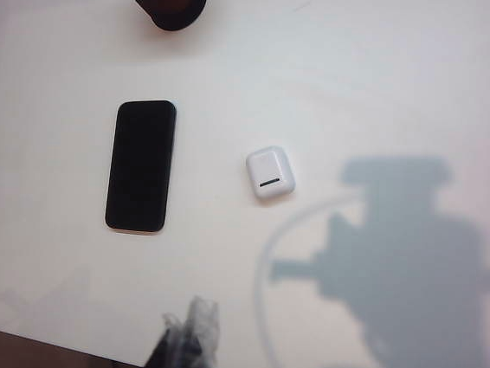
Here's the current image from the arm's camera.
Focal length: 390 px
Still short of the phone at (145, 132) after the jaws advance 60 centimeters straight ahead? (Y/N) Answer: N
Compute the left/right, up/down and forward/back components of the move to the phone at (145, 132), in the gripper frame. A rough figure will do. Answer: 9 centimeters to the left; 13 centimeters down; 39 centimeters forward
